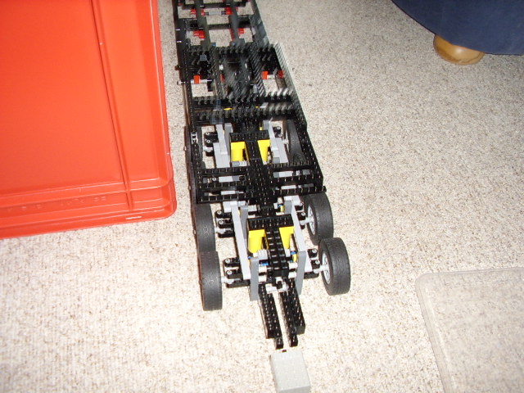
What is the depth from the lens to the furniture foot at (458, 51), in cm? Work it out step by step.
Edge pixels: (432, 41), (481, 59)
Real size across the view: about 10.3 cm
Size in pixels = sqrt((481 - 432)^2 + (59 - 41)^2) = 52 px
Focal length: about 450 px
Distance = focal length * real size / size in pixels = 450 * 10.3 / 52 = 89.1 cm
